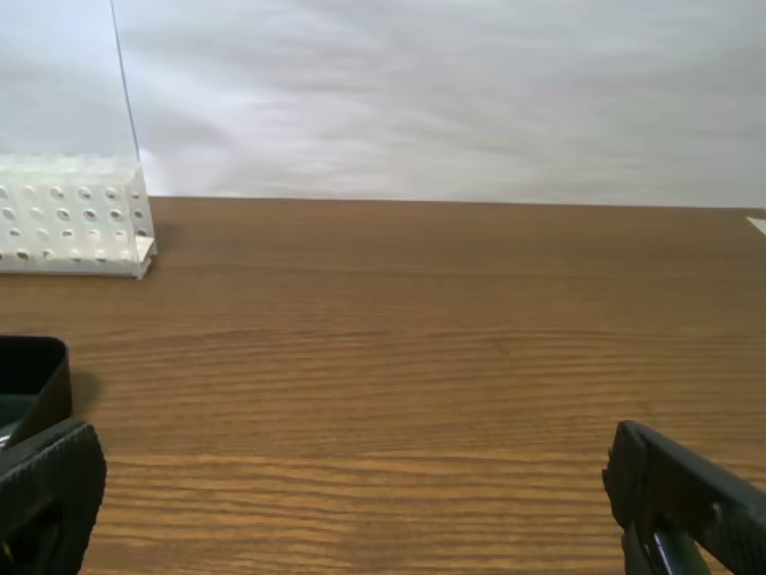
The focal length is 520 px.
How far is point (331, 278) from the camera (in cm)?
48.2
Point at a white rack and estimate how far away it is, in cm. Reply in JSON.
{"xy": [16, 214], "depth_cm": 43.4}
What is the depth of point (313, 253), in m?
0.522
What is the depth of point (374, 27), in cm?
53.8
